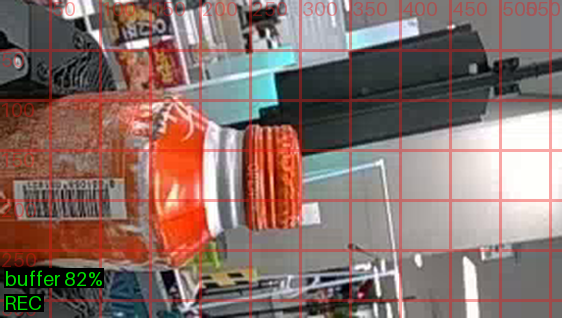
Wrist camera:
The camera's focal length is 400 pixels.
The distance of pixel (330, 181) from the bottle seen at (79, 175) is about two hundred fourteen centimetres.
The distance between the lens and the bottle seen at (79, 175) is twelve centimetres.
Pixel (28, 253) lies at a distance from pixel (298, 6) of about one hundred forty-six centimetres.
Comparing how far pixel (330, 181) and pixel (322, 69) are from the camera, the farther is pixel (330, 181).
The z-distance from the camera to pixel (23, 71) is twelve centimetres.
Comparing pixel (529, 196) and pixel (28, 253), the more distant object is pixel (529, 196).
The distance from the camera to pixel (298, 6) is one hundred forty-six centimetres.
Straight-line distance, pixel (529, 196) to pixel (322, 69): one hundred forty-six centimetres.
